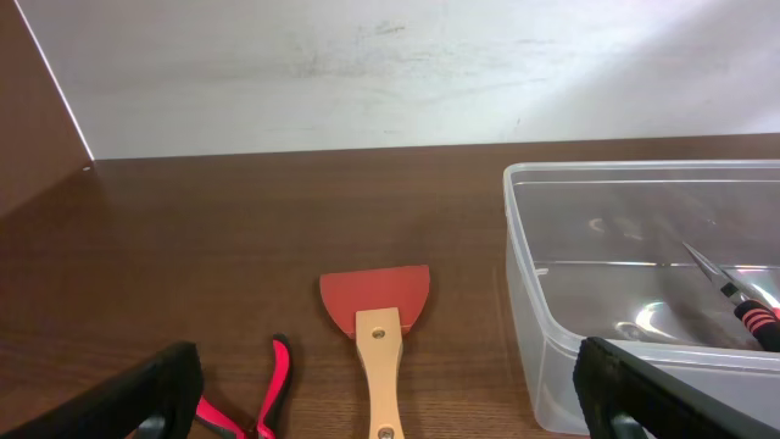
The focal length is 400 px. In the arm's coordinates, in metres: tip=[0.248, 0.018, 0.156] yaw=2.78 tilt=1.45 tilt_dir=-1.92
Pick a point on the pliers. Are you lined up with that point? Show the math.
Pliers: pixel (210, 415)
Going straight down, the gripper lands: below the image
Error right in the image ≈ -0.125 m
Error up in the image ≈ 0.082 m
Image right, in the arm's axes = (cos(yaw), sin(yaw)) = (cos(2.78), sin(2.78)) = (-0.935, 0.354)
Image up, in the arm's axes = (-sin(yaw), cos(yaw)) = (-0.354, -0.935)
Move = error right × image right + error up × image up = -0.125 × (-0.935, 0.354) + 0.082 × (-0.354, -0.935) = (0.088, -0.121) m
Goal = tip + move = (0.248, 0.018) + (0.088, -0.121) = (0.336, -0.103) m
Distance to move = √(0.088² + (-0.121)²) = 0.150 m
Lined up (within 0.02 m)? 0.150 ≥ 0.02, so no
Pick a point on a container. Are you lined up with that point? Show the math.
Container: pixel (605, 278)
Going straight down, the gripper lands: below the image
Error right in the image ≈ 0.180 m
Error up in the image ≈ 0.204 m
Image right, in the arm's axes = (cos(yaw), sin(yaw)) = (cos(2.78), sin(2.78)) = (-0.935, 0.354)
Image up, in the arm's axes = (-sin(yaw), cos(yaw)) = (-0.354, -0.935)
Move = error right × image right + error up × image up = 0.180 × (-0.935, 0.354) + 0.204 × (-0.354, -0.935) = (-0.241, -0.127) m
Goal = tip + move = (0.248, 0.018) + (-0.241, -0.127) = (0.007, -0.109) m
Distance to move = √((-0.241)² + (-0.127)²) = 0.272 m
Lined up (within 0.02 m)? 0.272 ≥ 0.02, so no
